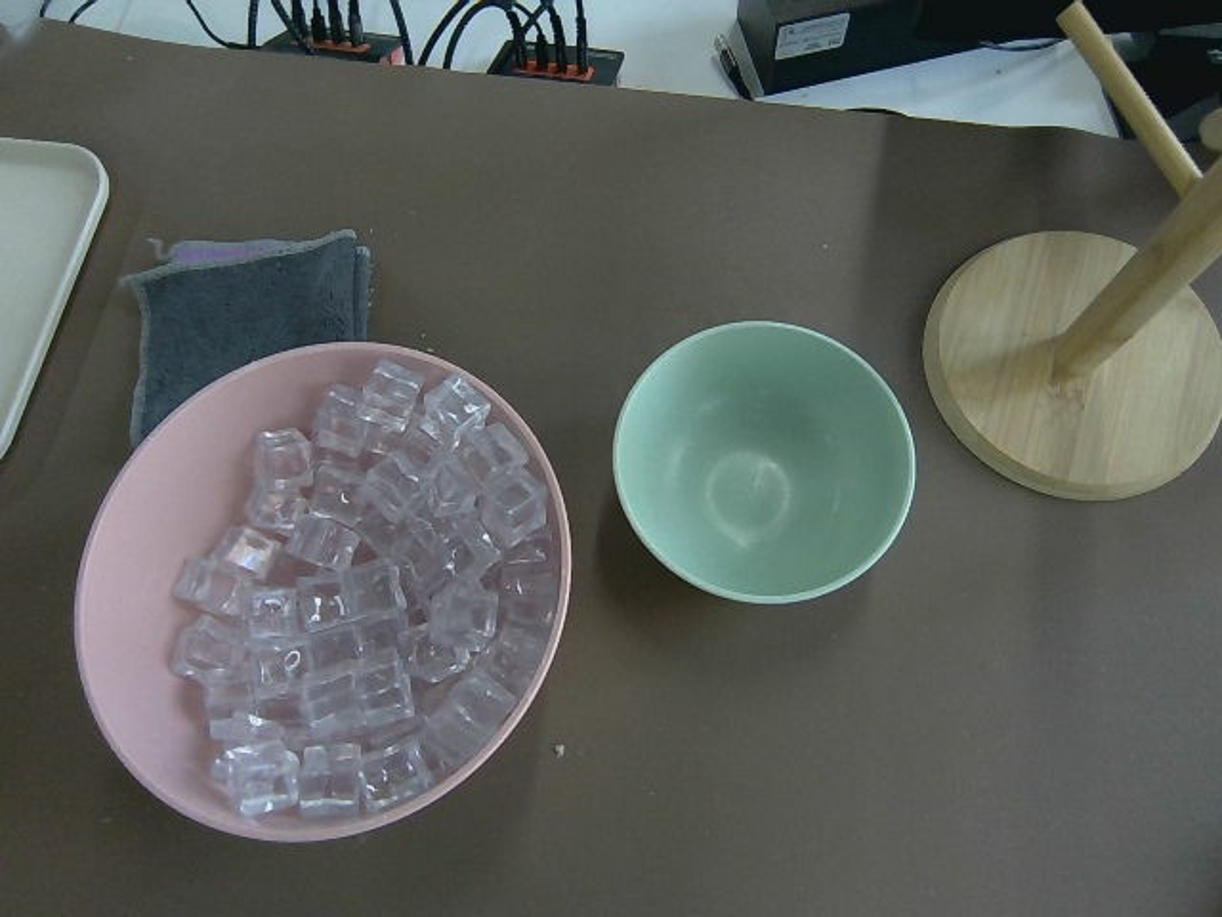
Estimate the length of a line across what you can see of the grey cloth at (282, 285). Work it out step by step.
Real size ≈ 13.6 cm
Edges: (139, 352), (364, 248)
Size in pixels = √((364 − 139)² + (352 − 248)²) = 248 px
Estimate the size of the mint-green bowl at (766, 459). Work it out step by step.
Real size ≈ 13.4 cm
Edges: (613, 462), (913, 462)
Size in pixels = 913 − 613 = 300 px
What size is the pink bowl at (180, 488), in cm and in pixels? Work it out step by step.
Real size ≈ 19.8 cm
Edges: (137, 778), (509, 406)
Size in pixels = √((509 − 137)² + (778 − 406)²) = 526 px
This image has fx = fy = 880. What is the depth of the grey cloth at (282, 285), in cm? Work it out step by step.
Distance = focal length × real size / size in pixels = 880 × 13.6 / 248 = 48.3 cm
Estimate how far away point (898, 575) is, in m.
0.433
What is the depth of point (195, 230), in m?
0.523
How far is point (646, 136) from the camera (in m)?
0.529
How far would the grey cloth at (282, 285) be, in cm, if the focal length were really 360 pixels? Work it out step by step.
Distance = focal length × real size / size in pixels = 360 × 13.6 / 248 = 19.7 cm
